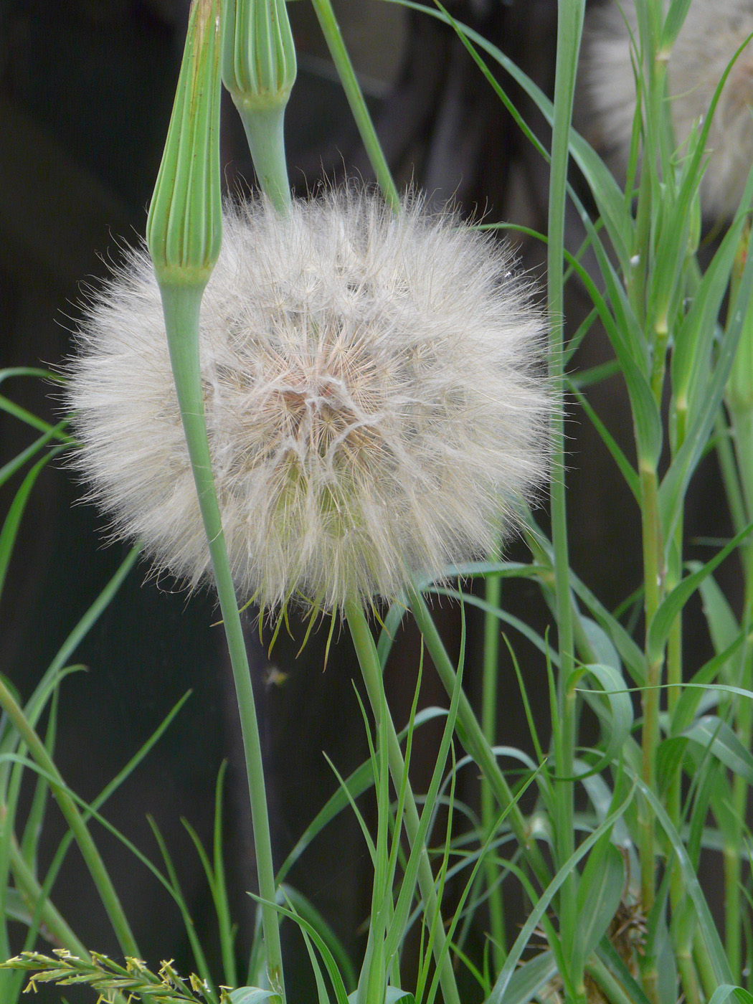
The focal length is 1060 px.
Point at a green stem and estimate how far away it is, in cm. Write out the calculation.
Location: (650, 670)
Edges: (647, 911), (654, 469)
Apparent span = √((654 − 647)² + (911 − 469)²) = 442 px
Actual span ≈ 10.2 cm
Distance = focal length × actual span ÷ apparent span = 1060 × 10.2 ÷ 442 = 24.5 cm
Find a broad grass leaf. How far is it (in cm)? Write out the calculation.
Location: (690, 888)
Edges: (639, 777), (729, 982)
Apparent span = √((729 − 639)² + (982 − 777)²) = 224 px
Actual span ≈ 4.7 cm
Distance = focal length × actual span ÷ apparent span = 1060 × 4.7 ÷ 224 = 22.2 cm
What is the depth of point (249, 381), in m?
0.19
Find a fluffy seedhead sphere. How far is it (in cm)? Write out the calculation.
Location: (324, 399)
Edges: (75, 456), (541, 356)
Apparent span = √((541 − 75)² + (456 − 356)²) = 477 px
Actual span ≈ 8.9 cm
Distance = focal length × actual span ÷ apparent span = 1060 × 8.9 ÷ 477 = 19.8 cm
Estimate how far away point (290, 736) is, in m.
0.33
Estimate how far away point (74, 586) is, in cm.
32.2
